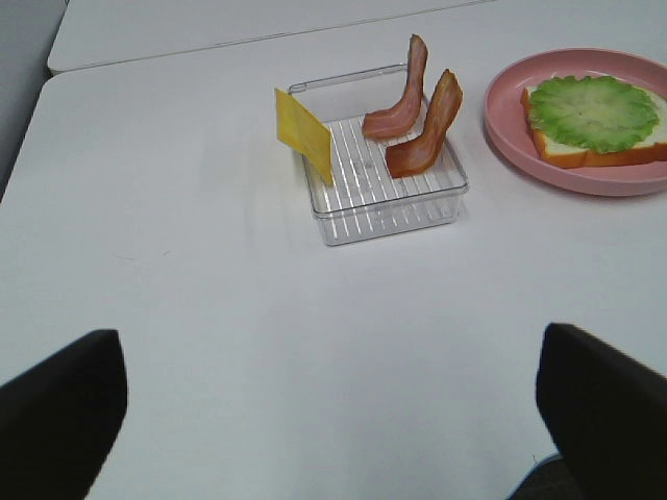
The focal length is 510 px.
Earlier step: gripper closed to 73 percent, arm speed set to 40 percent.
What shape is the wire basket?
Roughly rectangular
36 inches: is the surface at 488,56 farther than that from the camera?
nope
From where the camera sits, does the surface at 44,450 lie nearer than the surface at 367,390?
yep
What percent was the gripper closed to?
The gripper was closed to 73 percent.
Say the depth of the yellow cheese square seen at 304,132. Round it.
19 inches
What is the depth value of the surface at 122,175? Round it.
21 inches
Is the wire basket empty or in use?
In use, holding food pieces
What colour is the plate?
The plate is pink.
